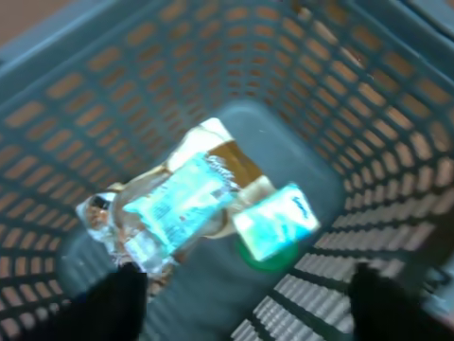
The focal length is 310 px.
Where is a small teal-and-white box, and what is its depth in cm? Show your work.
Position in the image: (275, 220)
Edges: (243, 242), (308, 202)
Apparent size = √((308 - 243)² + (242 - 202)²) = 76 px
Physical size ≈ 7.8 cm
Depth = focal length × physical size / apparent size = 310 × 7.8 / 76 = 31.8 cm
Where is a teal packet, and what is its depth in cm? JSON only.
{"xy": [176, 204], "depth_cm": 36.3}
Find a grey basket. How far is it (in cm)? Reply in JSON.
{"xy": [389, 123], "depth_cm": 30.1}
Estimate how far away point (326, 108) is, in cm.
35.8
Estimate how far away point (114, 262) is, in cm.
37.3
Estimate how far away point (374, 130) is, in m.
0.323
